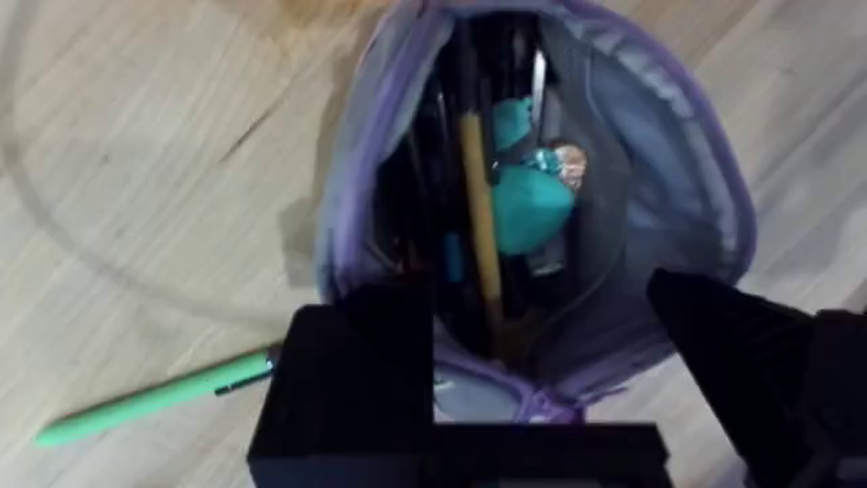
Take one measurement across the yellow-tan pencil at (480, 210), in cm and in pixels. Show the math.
Actual size: about 9.6 cm
Edge pixels: (469, 111), (494, 323)
Apparent size = sqrt((494 - 469)^2 + (323 - 111)^2) = 213 px
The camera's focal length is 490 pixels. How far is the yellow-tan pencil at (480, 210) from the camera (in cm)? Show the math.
Depth = focal length * actual size / apparent size = 490 * 9.6 / 213 = 22.1 cm
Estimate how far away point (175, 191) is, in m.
0.220
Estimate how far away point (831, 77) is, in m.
0.280
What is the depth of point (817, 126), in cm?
29.0
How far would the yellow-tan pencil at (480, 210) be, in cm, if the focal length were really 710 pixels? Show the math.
Depth = focal length * actual size / apparent size = 710 * 9.6 / 213 = 32.0 cm
